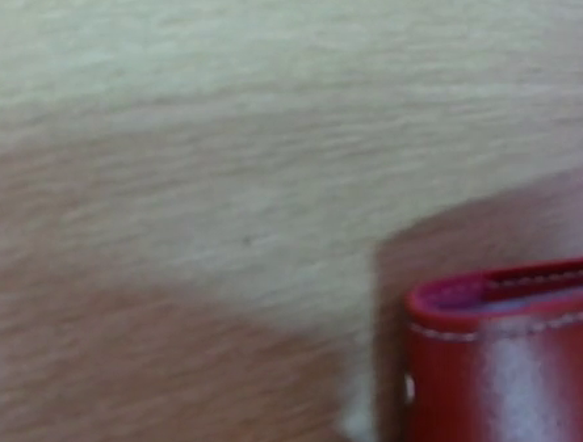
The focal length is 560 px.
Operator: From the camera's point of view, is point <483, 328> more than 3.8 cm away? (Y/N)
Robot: Y
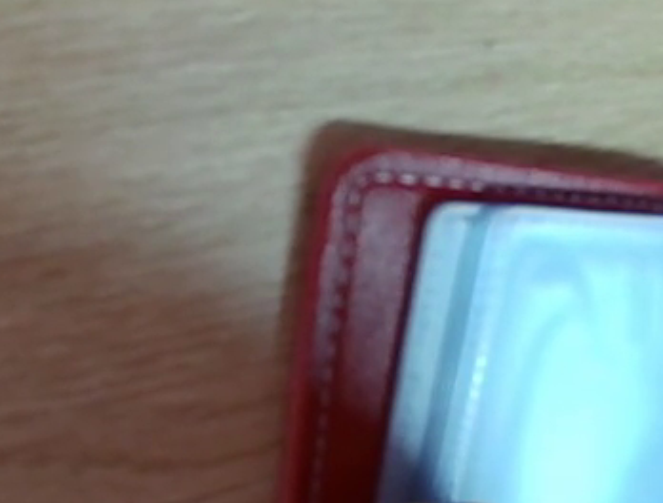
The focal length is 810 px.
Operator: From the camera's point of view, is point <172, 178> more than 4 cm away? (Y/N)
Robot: Y
